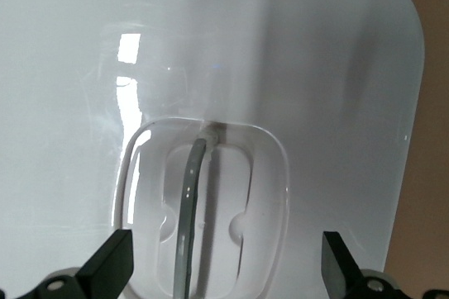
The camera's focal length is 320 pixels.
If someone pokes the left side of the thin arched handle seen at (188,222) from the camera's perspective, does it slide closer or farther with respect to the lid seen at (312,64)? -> closer
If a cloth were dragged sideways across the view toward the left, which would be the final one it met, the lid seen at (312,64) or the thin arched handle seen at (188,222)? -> the thin arched handle
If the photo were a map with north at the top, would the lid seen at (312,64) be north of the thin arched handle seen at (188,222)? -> yes
